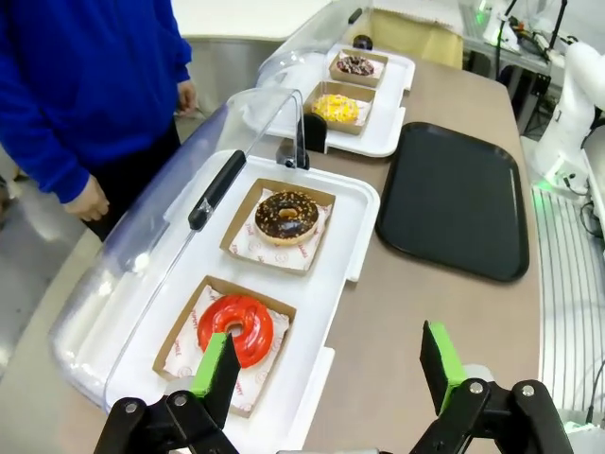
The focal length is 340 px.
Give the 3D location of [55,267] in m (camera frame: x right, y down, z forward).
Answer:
(-1.268, 0.180, 1.432)

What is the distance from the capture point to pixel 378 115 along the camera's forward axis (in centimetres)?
69.9

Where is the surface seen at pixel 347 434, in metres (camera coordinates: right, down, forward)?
(0.052, 0.233, 0.345)

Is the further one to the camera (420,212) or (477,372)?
(420,212)

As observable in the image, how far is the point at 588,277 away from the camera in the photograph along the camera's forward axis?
60.8 cm

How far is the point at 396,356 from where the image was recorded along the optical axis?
0.402 metres

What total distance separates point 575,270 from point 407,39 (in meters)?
1.486

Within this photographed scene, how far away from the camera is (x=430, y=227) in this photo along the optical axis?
20.63 inches

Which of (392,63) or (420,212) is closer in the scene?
(420,212)

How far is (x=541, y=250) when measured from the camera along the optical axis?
645 millimetres

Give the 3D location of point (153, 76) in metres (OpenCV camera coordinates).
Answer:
(-0.311, -0.326, 0.619)

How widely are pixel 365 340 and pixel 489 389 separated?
345 millimetres

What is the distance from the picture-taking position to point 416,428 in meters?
0.346

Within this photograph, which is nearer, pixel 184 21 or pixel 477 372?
pixel 477 372

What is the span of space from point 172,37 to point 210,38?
0.468 m

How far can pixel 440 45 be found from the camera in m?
1.487

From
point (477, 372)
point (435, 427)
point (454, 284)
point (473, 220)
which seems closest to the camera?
point (435, 427)

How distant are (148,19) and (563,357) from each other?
104.4cm

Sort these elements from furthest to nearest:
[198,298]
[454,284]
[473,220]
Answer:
[473,220] → [454,284] → [198,298]

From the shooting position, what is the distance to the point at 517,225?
52.9cm

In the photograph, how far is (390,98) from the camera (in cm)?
74.4

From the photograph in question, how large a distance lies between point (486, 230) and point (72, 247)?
71.04 inches

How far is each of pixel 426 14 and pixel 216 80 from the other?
1.130 metres
